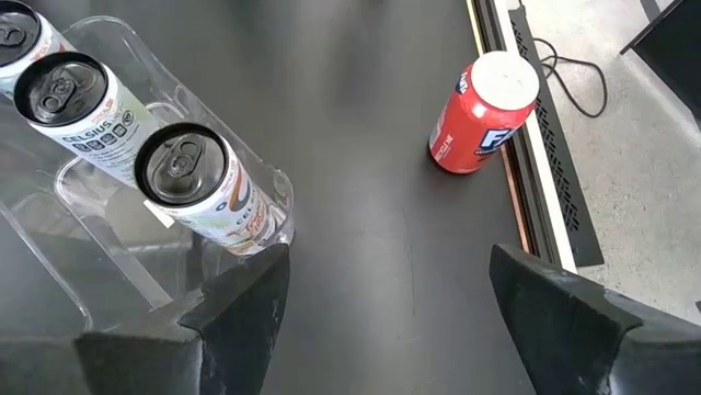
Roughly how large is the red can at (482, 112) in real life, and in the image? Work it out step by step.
True span ≈ 12.7 cm
Edges: (445, 169), (520, 57)
Span in the image = √((520 - 445)² + (169 - 57)²) = 135 px
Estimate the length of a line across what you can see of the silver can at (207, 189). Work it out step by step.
True span ≈ 5.1 cm
Edges: (183, 223), (233, 154)
Span in the image = √((233 - 183)² + (223 - 154)²) = 85 px
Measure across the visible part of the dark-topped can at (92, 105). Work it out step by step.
True span ≈ 5.6 cm
Edges: (67, 147), (113, 72)
Span in the image = √((113 - 67)² + (147 - 72)²) = 88 px
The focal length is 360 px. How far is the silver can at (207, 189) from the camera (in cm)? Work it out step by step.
Depth = focal length · true span / span in the image = 360 · 5.1 / 85 = 21.6 cm
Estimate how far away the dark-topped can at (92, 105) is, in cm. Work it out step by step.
Depth = focal length · true span / span in the image = 360 · 5.6 / 88 = 22.9 cm
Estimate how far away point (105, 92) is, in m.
0.216
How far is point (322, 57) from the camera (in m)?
0.425
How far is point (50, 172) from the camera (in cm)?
35.5
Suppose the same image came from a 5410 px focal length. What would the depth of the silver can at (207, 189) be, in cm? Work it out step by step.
Depth = focal length · true span / span in the image = 5410 · 5.1 / 85 = 324.6 cm
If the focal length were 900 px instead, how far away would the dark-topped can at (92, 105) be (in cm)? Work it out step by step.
Depth = focal length · true span / span in the image = 900 · 5.6 / 88 = 57.3 cm
